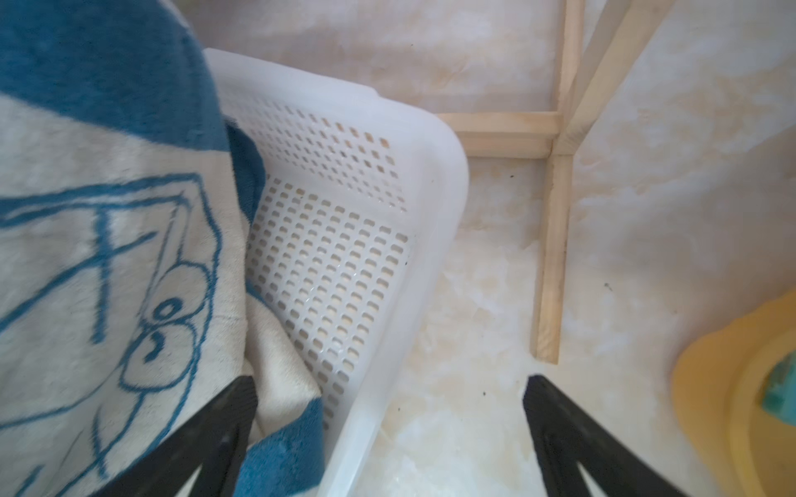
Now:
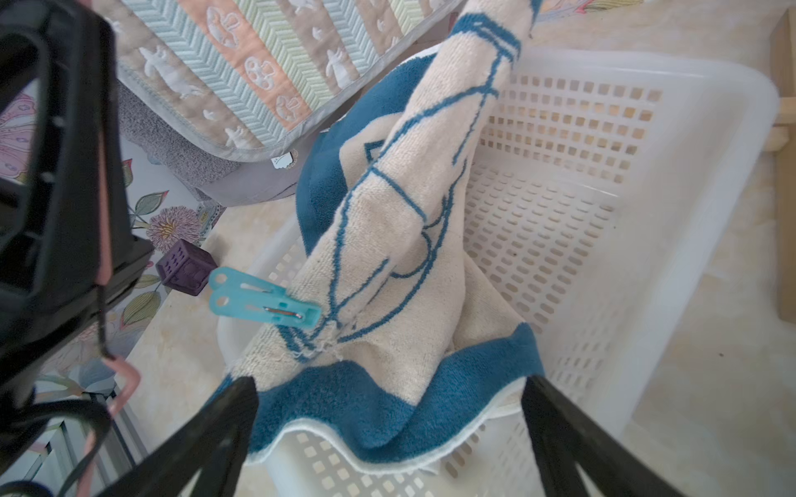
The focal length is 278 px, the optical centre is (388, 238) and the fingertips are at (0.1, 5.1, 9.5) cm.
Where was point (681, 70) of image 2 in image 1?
[390, 115]
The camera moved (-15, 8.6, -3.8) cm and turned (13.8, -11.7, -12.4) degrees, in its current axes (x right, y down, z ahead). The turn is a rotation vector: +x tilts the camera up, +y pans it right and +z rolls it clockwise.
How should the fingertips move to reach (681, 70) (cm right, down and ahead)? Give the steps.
In image 1: (390, 115)
Lens distortion: small
With the camera's turn undone = (390, 115) rotated by (-13.8, 11.7, 12.4) degrees = (464, 195)
Disparity in x = 464 − 681 = -217 px
Pixels from centre = 464 − 388 = 76 px
Depth = (focal length × move right − pixels from centre × move ahead) ÷ disparity = (278 × (-15) − 76 × (-3.8)) ÷ (-217) = (-4170 − (-288.8)) ÷ (-217) = -3881.2 ÷ (-217) = 17.9 cm
Right of the camera ≈ 18.9 cm
Down from the camera ≈ -10.1 cm
Offset = (right, down, depth) − fingertips = (18.9, -10.1, 17.9) − (0.1, 5.1, 9.5) = (18.8, -15.2, 8.4) cm
Would the fingertips close on that exact spot? no
